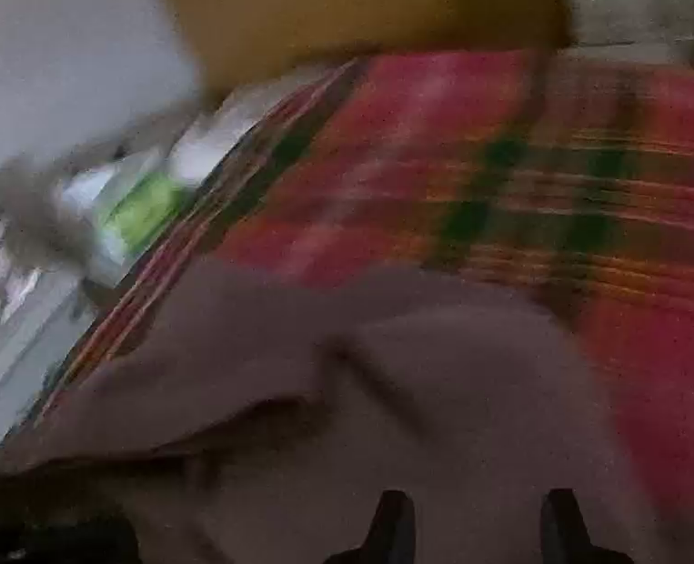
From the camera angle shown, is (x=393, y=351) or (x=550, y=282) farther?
(x=550, y=282)

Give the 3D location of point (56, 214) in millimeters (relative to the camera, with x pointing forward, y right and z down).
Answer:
(1125, -656, -167)

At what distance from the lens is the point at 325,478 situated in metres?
0.217

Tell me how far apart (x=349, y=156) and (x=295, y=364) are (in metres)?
0.260

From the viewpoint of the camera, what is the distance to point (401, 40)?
0.957 metres

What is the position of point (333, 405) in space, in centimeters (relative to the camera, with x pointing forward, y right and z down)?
(23.6, -0.7, 5.2)

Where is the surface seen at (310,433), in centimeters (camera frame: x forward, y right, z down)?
(23.4, -1.7, 6.4)

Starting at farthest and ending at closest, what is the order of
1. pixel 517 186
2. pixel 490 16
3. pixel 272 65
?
pixel 272 65
pixel 490 16
pixel 517 186

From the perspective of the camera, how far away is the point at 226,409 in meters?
0.249

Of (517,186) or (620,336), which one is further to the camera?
(517,186)

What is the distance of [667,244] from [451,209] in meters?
0.141

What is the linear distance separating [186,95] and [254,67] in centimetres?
27.9

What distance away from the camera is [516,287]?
289 mm

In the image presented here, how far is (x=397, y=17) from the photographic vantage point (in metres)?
0.924

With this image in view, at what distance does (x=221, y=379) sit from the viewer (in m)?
0.266

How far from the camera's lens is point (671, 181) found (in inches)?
11.99

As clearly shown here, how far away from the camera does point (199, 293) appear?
31.4 centimetres

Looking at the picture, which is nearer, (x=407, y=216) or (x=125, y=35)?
(x=407, y=216)

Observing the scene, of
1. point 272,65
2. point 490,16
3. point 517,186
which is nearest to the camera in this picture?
point 517,186

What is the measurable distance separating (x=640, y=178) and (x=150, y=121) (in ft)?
4.378

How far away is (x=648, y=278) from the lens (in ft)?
0.850

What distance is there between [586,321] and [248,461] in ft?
0.574

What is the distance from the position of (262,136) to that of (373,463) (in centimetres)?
40.1
